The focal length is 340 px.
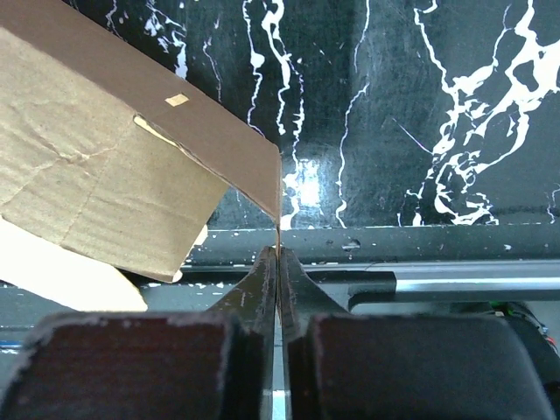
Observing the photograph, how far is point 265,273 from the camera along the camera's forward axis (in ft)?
0.366

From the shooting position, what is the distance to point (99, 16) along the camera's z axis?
0.167 meters

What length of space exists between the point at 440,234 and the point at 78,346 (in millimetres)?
239

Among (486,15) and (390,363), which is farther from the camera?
(486,15)

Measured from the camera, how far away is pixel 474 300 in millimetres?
237

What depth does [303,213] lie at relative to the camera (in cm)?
21.7

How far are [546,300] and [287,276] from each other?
8.70 inches

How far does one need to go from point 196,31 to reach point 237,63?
0.025m

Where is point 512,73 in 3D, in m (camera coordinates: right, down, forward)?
(0.117, -0.072, 0.173)

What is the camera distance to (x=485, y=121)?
0.609ft

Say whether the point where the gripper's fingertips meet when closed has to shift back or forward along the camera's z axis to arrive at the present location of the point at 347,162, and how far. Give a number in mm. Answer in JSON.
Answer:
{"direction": "forward", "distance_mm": 51}

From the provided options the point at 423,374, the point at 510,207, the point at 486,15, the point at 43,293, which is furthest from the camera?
the point at 43,293

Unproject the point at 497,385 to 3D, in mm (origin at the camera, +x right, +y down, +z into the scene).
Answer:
(19, 15, 30)

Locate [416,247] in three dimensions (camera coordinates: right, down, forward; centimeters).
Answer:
(9.4, 2.4, 24.2)

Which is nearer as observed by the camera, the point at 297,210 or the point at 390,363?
the point at 390,363

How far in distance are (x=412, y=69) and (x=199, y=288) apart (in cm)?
19.4

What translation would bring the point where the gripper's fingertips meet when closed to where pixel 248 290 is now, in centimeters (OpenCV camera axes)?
(-0.8, 0.2, -5.3)

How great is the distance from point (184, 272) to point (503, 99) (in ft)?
0.741

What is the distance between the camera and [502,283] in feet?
0.782

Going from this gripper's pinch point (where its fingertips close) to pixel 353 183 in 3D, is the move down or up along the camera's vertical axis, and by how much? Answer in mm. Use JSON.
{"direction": "up", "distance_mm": 38}

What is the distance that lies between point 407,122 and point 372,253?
0.096m

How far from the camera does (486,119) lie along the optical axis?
185 millimetres

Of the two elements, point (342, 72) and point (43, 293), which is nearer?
point (342, 72)

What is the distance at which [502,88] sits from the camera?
0.581 ft

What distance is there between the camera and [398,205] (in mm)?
212

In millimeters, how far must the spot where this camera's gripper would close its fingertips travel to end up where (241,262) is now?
100

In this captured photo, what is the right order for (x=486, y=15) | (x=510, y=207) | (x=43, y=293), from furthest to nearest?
(x=43, y=293), (x=510, y=207), (x=486, y=15)
